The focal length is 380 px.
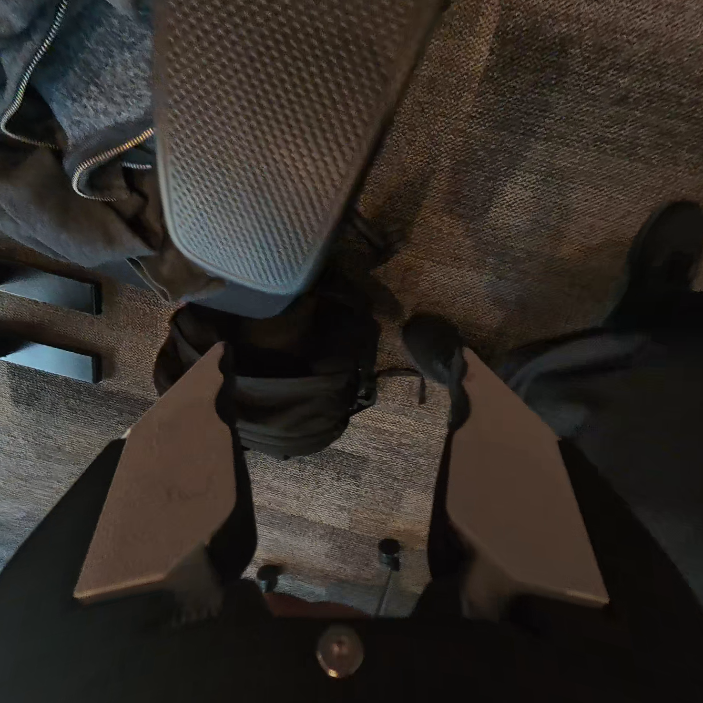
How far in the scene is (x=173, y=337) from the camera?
527 mm

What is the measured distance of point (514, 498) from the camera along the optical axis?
0.073 metres

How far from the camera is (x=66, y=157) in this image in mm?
308

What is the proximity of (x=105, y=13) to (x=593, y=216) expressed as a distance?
80.0cm

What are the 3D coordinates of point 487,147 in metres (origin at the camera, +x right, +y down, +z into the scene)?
(0.253, -0.375, 0.755)

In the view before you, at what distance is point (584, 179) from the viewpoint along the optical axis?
0.753 m

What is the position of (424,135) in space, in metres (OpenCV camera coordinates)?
(0.136, -0.400, 0.760)

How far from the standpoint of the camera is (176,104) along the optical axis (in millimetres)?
145

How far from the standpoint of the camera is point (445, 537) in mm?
69

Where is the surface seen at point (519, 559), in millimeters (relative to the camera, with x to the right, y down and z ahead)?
(28, 35, 62)

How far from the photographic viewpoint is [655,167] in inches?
28.91

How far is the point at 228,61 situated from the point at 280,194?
0.141 feet

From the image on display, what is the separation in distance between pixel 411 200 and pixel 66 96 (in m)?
0.614

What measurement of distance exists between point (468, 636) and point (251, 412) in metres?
0.464

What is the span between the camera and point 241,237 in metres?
0.162

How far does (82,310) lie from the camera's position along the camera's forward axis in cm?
92.1

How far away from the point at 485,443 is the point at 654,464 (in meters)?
0.266

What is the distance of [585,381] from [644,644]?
1.100 ft
